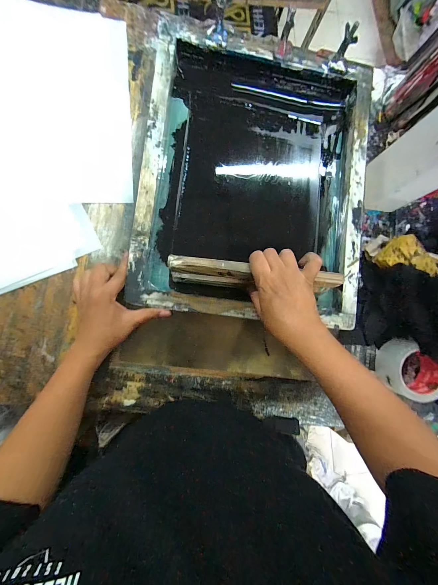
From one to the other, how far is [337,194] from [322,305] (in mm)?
224

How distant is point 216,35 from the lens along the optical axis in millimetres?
428

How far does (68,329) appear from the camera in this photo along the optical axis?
0.40 m

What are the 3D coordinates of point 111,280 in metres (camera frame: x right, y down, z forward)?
(-0.169, -0.020, 0.375)

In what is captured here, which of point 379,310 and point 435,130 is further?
point 379,310

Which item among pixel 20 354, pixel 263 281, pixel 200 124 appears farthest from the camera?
pixel 200 124

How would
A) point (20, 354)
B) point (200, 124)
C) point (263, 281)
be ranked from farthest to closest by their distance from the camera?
point (200, 124), point (20, 354), point (263, 281)

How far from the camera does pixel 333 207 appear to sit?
1.523ft

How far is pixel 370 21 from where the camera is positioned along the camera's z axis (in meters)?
1.35

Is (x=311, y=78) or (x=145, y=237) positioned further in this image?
(x=311, y=78)

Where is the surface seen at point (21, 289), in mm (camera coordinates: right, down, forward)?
(-331, -5, 396)

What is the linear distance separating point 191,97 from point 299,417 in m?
0.64

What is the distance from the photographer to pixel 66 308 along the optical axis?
0.40 meters

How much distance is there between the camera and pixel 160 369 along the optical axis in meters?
0.42

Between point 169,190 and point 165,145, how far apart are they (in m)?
0.09

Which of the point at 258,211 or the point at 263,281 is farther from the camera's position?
the point at 258,211

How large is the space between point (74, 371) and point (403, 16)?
7.275ft

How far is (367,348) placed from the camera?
460 millimetres

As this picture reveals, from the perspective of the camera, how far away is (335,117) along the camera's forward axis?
1.589 ft

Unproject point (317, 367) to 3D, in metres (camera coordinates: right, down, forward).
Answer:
(0.124, 0.094, 0.299)

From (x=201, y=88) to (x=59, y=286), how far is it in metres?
0.45

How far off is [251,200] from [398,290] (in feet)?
1.09

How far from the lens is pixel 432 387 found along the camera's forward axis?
424 mm
